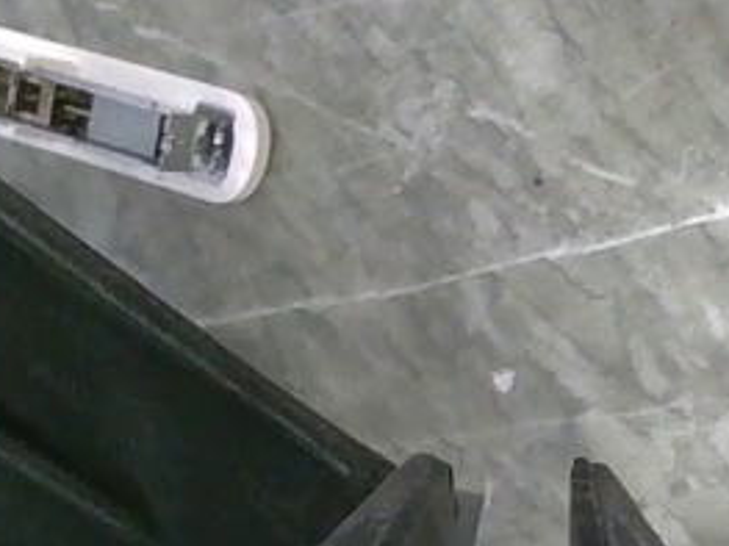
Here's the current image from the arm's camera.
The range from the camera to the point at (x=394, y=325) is 312 mm.
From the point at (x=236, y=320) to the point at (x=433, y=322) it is 61 mm.
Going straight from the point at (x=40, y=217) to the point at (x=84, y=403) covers 22 mm.
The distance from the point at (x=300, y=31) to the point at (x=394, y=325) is 81 mm.
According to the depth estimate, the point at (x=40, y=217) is 146 mm from the camera.
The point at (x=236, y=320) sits 338 mm from the camera.
